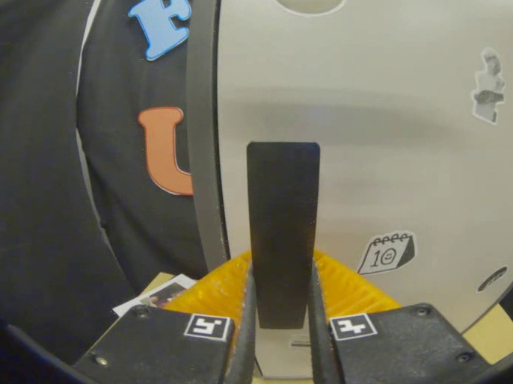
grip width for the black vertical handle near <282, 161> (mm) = 30
